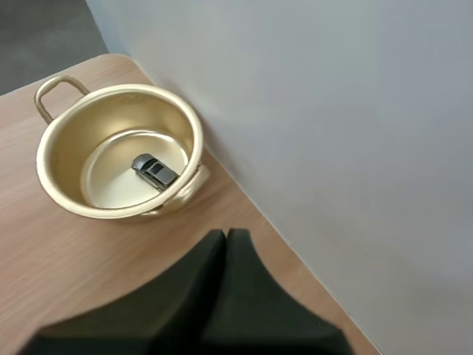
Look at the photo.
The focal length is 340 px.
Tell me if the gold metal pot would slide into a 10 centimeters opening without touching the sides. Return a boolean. false
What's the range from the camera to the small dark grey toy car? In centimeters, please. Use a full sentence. The depth of the small dark grey toy car is 37.8 centimeters.
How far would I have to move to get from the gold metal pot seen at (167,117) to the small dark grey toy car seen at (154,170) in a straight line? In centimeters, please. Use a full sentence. Measured point to point, the gold metal pot and the small dark grey toy car are 6.7 centimeters apart.
